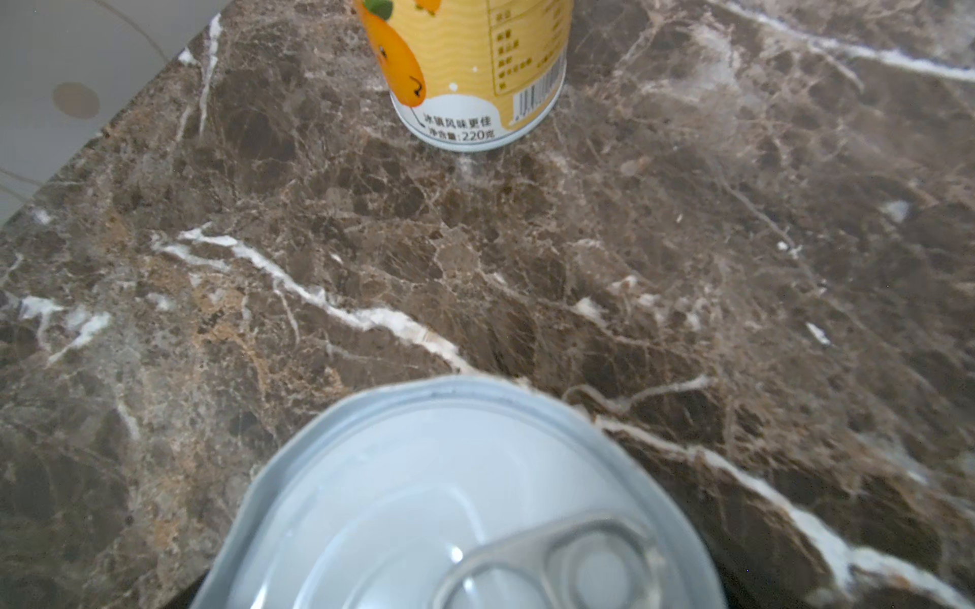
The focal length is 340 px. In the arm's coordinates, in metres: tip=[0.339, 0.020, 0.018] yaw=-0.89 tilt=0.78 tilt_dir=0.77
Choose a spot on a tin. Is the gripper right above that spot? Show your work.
Tin: pixel (472, 58)
Going straight down, the gripper lands at: (483, 493)
Gap right in the picture ≈ 0.001 m
Gap up in the picture ≈ 0.115 m
Picture right, in the arm's axes = (cos(yaw), sin(yaw)) = (cos(-0.89), sin(-0.89)) = (0.629, -0.777)
Picture up, in the arm's axes = (-sin(yaw), cos(yaw)) = (0.777, 0.629)
Move = gap right · picture right + gap up · picture up = 0.001 · (0.629, -0.777) + 0.115 · (0.777, 0.629) = (0.090, 0.072) m
New position = tip + move = (0.339, 0.020) + (0.090, 0.072) = (0.429, 0.092) m
Length of the move = √(0.090² + 0.072²) = 0.115 m
Lined up (within 0.02 m)? 0.115 ≥ 0.02, so no
